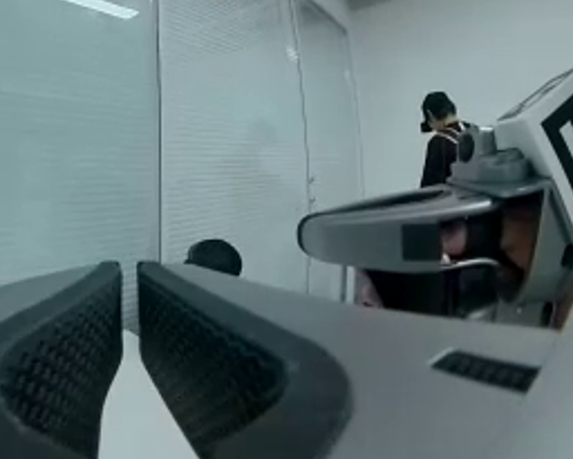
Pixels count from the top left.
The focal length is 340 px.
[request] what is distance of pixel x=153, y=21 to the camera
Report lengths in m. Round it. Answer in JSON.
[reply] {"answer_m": 0.84}
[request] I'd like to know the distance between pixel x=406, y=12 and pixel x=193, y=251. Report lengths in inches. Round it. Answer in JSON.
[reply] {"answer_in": 100}
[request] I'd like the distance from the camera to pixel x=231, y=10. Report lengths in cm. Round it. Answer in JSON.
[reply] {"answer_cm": 118}
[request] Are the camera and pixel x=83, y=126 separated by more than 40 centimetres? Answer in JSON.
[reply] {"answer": true}
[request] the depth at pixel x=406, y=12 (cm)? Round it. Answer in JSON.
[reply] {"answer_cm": 243}
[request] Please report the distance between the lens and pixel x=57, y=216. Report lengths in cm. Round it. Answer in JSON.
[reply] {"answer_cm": 69}
